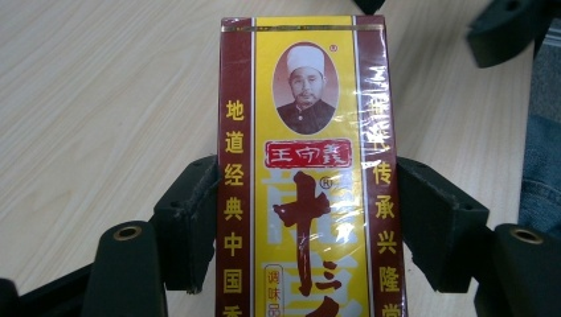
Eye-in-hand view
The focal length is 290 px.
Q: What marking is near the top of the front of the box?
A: There is an oval portrait of a man wearing a white cap.
Q: Find the distance between the point at 429,205 and the camera. (Unit: cm) Roughly is fine. Format: JSON
A: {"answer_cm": 7}
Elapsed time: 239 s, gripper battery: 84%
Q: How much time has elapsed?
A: 239 seconds have elapsed.
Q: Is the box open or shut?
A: The box looks shut.
Q: Looking at this photo, what's the depth of the red-and-yellow box at pixel 304,164? (Unit: cm) Roughly is fine. Format: JSON
A: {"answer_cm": 8}
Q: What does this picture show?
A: A dark gripper is around a yellow and maroon box with Chinese writing and a portrait on it, above a light wood-grain surface.
